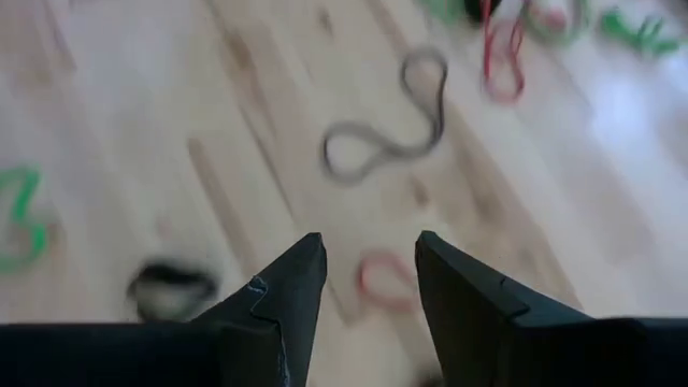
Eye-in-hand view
Query: Is the point at (540,127) set back farther from the camera than the point at (303,372)?
A: No
B: Yes
Result: B
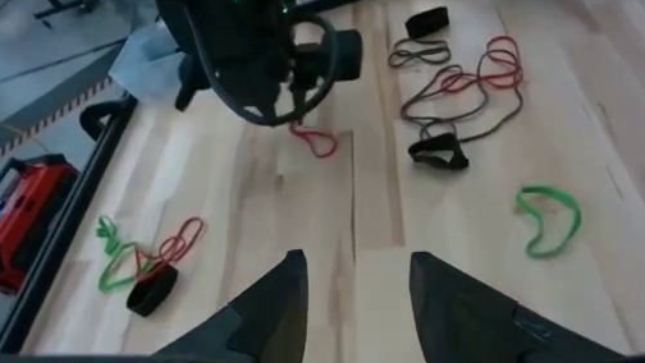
Query: Is the point at (557,252) set back farther from the camera than the point at (291,231)?
A: No
B: Yes
Result: A
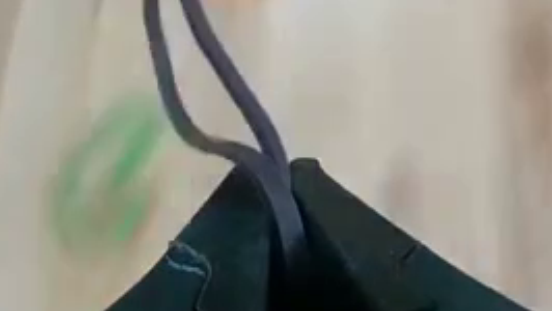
Query: Is the point at (86,92) set back farther from the camera than the point at (465,293)?
A: Yes
B: No
Result: A
